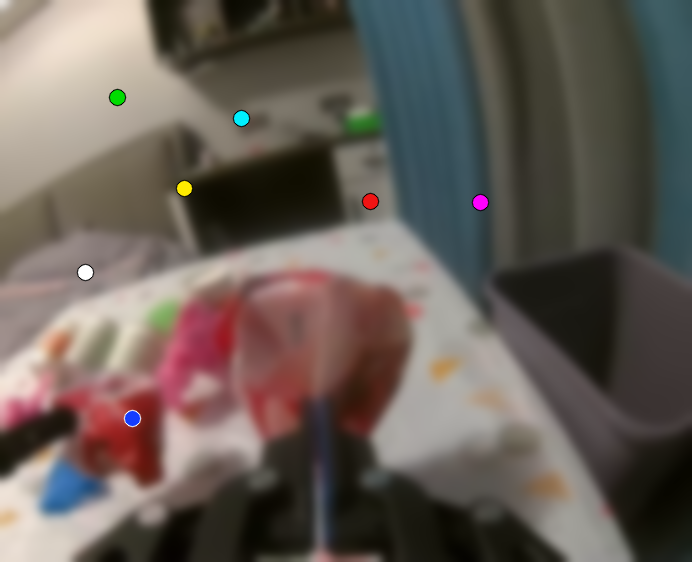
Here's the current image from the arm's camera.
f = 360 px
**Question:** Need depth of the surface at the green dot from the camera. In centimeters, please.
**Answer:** ~160 cm

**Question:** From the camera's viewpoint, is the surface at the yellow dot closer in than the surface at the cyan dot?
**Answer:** Yep

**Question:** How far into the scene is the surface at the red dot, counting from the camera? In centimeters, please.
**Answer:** ~147 cm

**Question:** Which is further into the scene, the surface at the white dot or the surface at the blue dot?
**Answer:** The surface at the white dot

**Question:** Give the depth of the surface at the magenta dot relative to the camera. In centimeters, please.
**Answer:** ~59 cm

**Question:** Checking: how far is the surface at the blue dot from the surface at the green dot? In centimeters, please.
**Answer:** ~221 cm

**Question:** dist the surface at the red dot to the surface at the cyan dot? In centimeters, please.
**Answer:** ~93 cm

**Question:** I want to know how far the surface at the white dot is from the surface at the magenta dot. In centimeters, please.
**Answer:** ~164 cm

